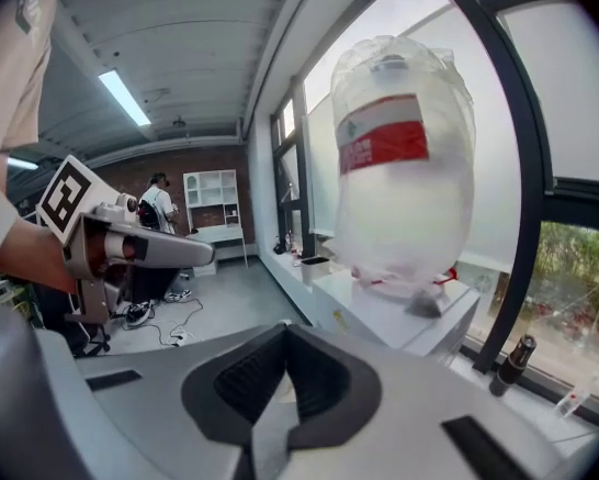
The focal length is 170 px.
Operator: Point to a bottle.
Robot: 403,175
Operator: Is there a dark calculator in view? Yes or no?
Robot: no
Operator: Depth estimate for the surface at 400,209, please. Report lengths in centimeters. Roughly is fine. Say it as you would aloud.
Robot: twenty-two centimetres
Operator: I'd like the distance from the camera to the surface at 375,327. Report lengths in centimeters. Roughly is fine. Say it as you would aloud.
Robot: twenty-two centimetres
